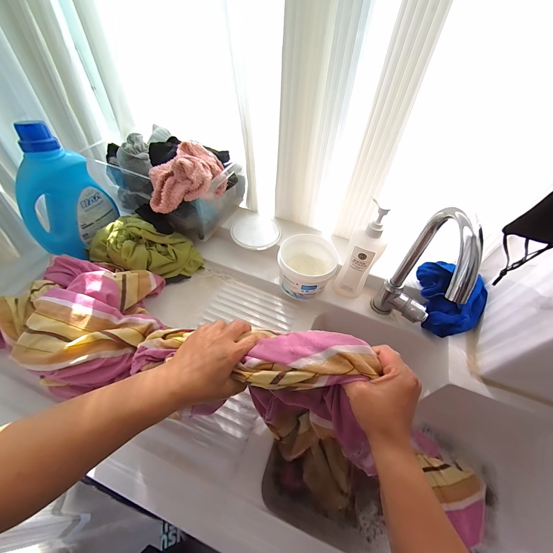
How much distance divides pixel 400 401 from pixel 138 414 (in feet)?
0.90

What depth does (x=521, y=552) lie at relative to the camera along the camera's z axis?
452mm

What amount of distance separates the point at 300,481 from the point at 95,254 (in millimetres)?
643

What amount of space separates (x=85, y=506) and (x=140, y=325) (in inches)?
47.82

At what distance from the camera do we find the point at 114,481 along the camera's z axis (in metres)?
0.39

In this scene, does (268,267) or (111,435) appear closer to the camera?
(111,435)

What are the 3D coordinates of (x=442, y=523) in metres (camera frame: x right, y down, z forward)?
(0.154, 0.231, 0.247)

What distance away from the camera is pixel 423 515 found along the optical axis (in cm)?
24.7

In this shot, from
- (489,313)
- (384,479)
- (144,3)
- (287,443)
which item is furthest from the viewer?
(144,3)

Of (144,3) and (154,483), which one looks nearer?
(154,483)

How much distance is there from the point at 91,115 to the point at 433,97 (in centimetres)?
78.9

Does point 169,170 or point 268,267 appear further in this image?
point 268,267

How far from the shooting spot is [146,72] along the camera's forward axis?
67.5 centimetres

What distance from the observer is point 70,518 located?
97.4 centimetres

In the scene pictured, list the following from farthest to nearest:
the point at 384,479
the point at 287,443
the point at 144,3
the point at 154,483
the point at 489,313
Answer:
the point at 144,3 → the point at 489,313 → the point at 287,443 → the point at 154,483 → the point at 384,479

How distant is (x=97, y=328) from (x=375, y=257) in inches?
20.22

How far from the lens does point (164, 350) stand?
0.38 meters

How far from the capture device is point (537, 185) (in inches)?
16.73

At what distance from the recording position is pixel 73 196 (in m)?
0.58

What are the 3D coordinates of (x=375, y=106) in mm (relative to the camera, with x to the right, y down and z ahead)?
(166, -285, 444)

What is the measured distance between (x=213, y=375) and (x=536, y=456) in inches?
24.48

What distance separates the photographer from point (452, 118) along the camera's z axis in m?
0.47

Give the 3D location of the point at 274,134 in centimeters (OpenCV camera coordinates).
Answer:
(-0.4, -31.1, 57.9)
